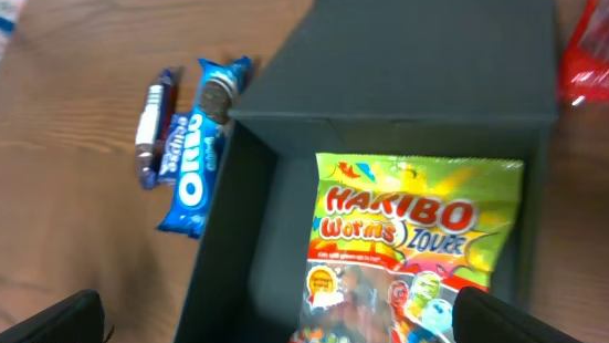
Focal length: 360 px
1. In this picture, the box @ (410, 71) is left of the gripper or right?
right
2. The glossy blue cookie packet @ (221, 85) sideways from the fingers: how far?
2.0 inches left
3. From the hand camera, give the glossy blue cookie packet @ (221, 85)'s vertical offset from the gripper centerline.
0.6 inches up
4. How far forward, along the gripper's axis, is the glossy blue cookie packet @ (221, 85) from the tips of the jaws?
11.2 inches
